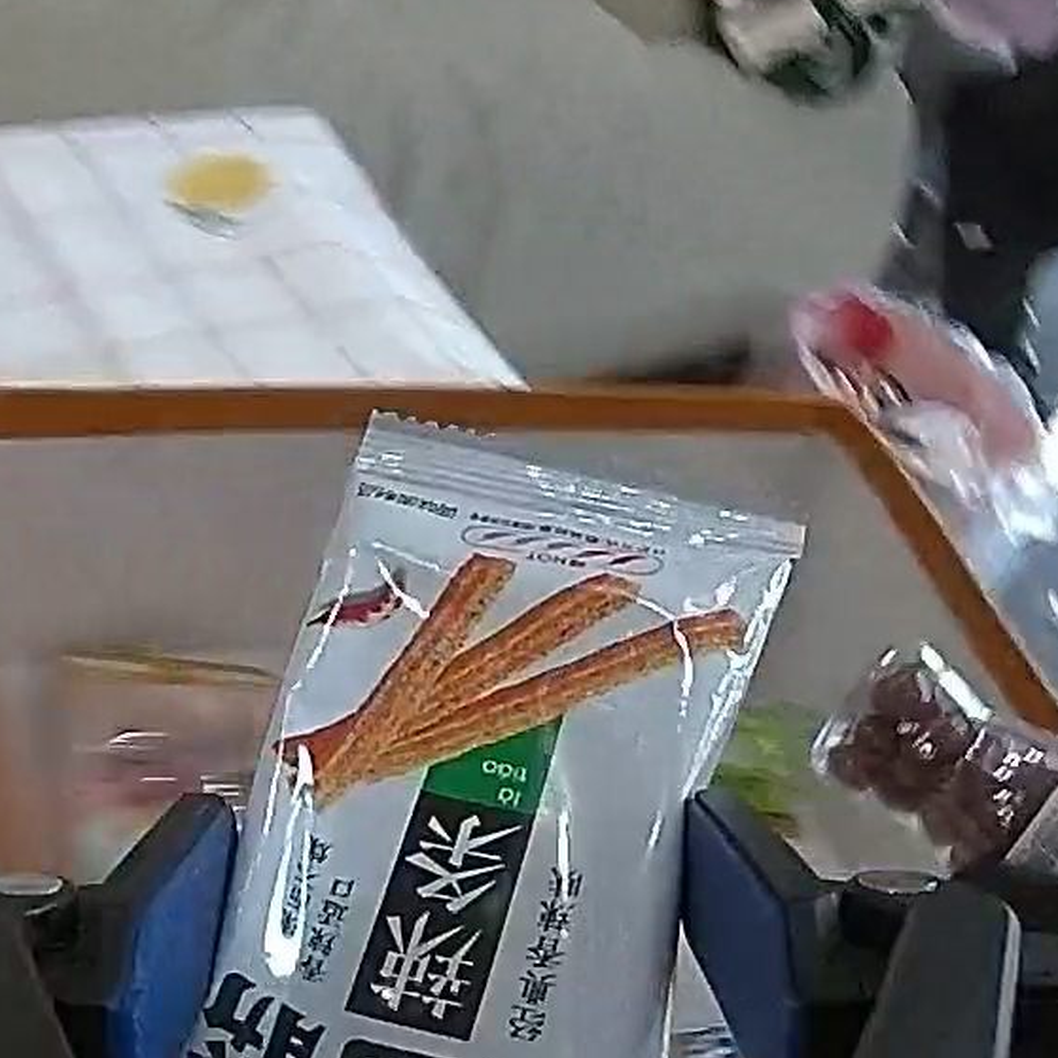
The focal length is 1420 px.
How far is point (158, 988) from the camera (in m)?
0.108
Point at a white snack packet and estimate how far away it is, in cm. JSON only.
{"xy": [523, 657], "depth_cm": 15.3}
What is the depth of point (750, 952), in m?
0.118
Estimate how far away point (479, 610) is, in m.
0.157
